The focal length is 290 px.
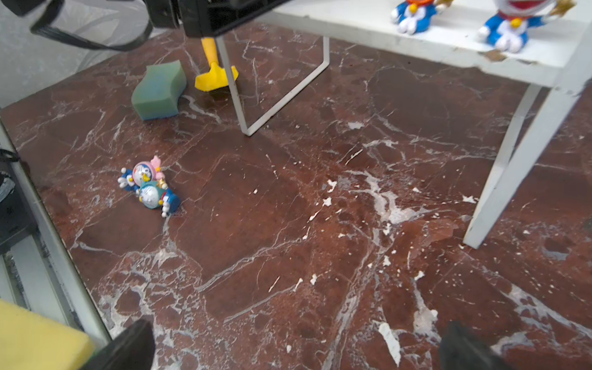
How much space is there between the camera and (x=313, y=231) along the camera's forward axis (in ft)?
0.965

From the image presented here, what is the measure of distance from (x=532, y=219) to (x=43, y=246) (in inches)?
20.00

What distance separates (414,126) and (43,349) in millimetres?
420

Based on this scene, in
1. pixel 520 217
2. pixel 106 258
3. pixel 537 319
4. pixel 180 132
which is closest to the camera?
pixel 537 319

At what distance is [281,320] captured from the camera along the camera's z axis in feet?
0.807

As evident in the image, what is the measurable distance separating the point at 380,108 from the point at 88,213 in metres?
0.389

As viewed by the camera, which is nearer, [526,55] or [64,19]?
[526,55]

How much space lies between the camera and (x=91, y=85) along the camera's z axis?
53.6 centimetres

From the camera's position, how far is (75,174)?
385 mm

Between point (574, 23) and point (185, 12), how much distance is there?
0.223 meters

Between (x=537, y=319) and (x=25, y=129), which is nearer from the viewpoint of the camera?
(x=537, y=319)

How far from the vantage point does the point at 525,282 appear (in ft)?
0.801

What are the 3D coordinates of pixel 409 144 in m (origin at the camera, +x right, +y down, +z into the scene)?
(0.138, -0.047, 0.353)

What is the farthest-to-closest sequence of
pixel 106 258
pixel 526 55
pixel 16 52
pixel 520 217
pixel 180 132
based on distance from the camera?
1. pixel 16 52
2. pixel 180 132
3. pixel 106 258
4. pixel 520 217
5. pixel 526 55

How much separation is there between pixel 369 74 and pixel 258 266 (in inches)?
13.14

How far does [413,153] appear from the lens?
1.126 ft

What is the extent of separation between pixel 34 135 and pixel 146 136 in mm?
202

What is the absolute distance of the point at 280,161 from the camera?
359 mm

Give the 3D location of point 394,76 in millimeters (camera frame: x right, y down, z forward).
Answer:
(154, -160, 446)

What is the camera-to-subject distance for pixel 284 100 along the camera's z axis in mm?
433

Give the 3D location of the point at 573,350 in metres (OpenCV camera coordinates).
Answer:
(0.197, 0.109, 0.214)

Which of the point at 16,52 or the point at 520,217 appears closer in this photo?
the point at 520,217

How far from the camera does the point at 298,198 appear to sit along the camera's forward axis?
0.321 meters
